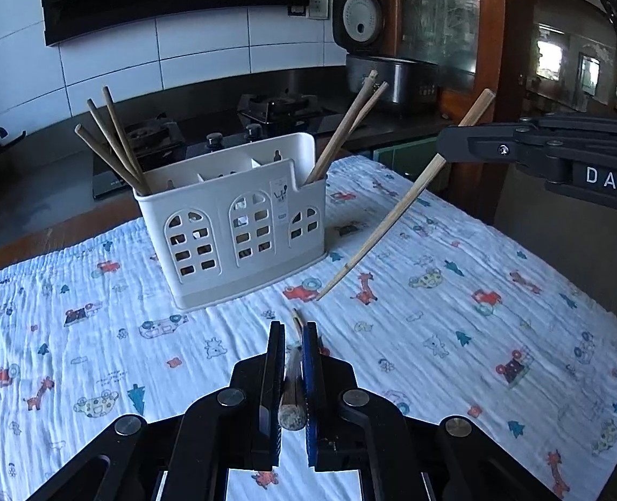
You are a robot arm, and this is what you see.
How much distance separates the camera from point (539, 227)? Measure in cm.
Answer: about 190 centimeters
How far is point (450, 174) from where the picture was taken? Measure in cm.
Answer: about 114 centimeters
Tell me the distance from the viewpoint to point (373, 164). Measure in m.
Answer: about 0.64 meters
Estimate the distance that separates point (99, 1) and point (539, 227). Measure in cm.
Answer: about 262 centimeters
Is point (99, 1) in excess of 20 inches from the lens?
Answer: yes
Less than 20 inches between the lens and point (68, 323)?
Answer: yes
